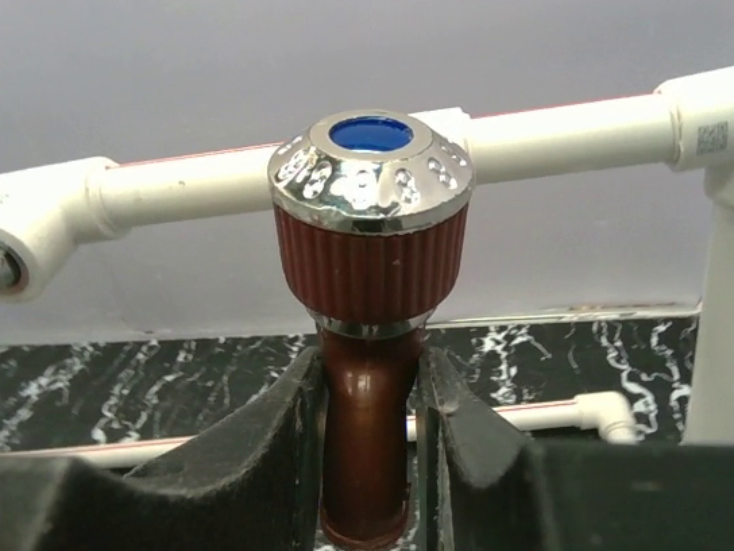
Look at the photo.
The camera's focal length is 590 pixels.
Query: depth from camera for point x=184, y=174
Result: Around 0.228m.
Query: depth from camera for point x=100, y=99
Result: Around 0.667m.
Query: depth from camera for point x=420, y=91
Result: Around 0.608m.
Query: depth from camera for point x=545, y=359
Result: Around 0.645m.
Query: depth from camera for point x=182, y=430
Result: Around 0.670m.
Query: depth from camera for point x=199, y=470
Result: Around 0.072m.
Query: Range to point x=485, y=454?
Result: Roughly 0.078m.
